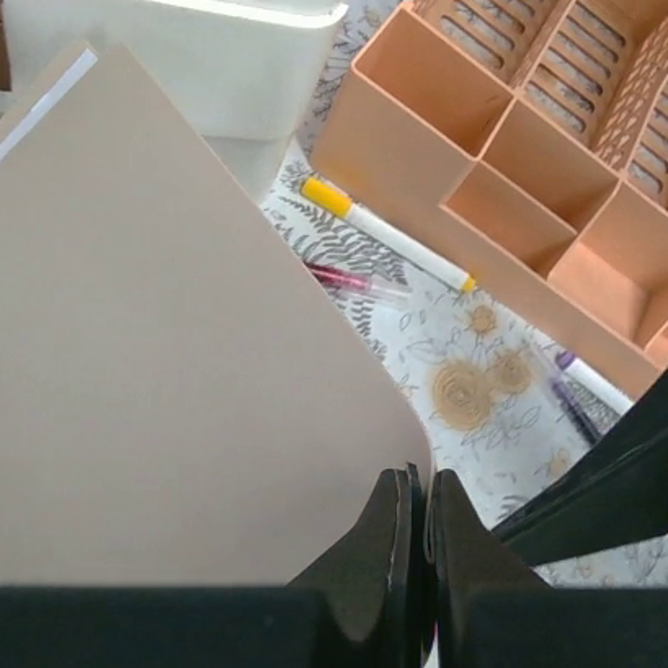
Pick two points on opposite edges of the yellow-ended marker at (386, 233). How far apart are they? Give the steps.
Actual span ~ 12.3 cm
Endpoints: (304, 183), (474, 287)
Apparent span = sqrt((474 - 304)**2 + (287 - 183)**2) = 199 px
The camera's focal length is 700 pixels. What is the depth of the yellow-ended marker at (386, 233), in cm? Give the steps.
Distance from the camera = focal length * actual span / apparent span = 700 * 12.3 / 199 = 43.3 cm
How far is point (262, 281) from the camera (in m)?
0.179
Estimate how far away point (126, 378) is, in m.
0.183
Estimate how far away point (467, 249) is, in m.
0.439
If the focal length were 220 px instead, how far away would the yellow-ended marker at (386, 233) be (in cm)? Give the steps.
Distance from the camera = focal length * actual span / apparent span = 220 * 12.3 / 199 = 13.6 cm
